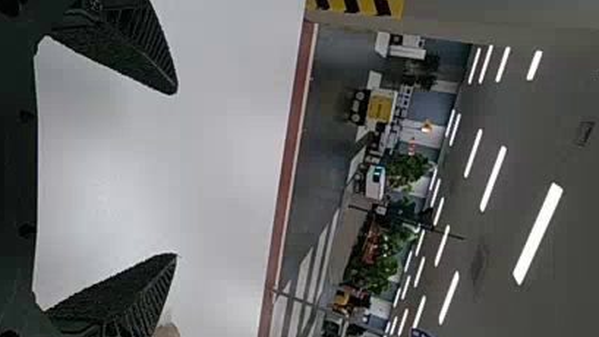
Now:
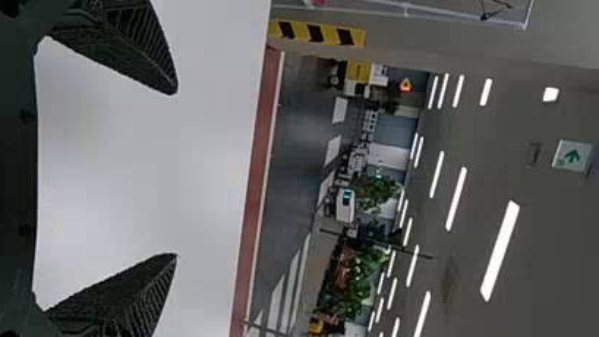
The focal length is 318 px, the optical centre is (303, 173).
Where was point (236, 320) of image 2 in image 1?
[268, 287]
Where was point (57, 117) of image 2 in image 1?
[117, 95]
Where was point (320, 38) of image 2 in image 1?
[355, 9]
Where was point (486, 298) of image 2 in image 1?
[519, 281]
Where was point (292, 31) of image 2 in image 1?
[327, 2]
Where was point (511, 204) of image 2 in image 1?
[554, 187]
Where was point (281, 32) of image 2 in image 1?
[316, 4]
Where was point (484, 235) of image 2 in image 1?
[520, 217]
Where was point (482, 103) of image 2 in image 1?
[529, 77]
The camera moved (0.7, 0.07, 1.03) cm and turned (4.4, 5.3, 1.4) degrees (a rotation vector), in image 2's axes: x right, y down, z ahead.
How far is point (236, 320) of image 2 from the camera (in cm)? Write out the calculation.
Same point in image 1: (268, 287)
Lens distortion: small
Corrected for the turn = (268, 287) rotated by (-4.4, -5.3, -1.4) degrees = (239, 319)
Shift in x = 239 - 236 = 3 px, too small to triangulate
Depth by eye: about 328.7 cm
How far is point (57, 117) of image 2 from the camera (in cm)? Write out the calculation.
Same point in image 1: (117, 95)
Lens distortion: small
Corrected for the turn = (117, 95) rotated by (-4.4, -5.3, -1.4) degrees = (77, 122)
Shift in x = 77 - 57 = 20 px
Pixels from centre = 77 - 303 = -226 px
Depth = (focal length * move right - pixels from centre * move ahead) / shift = (318 * 0.7 - (-226) * 1.03) / 20 = (222.6 - (-232.78)) / 20 = 455.38 / 20 = 22.8 cm
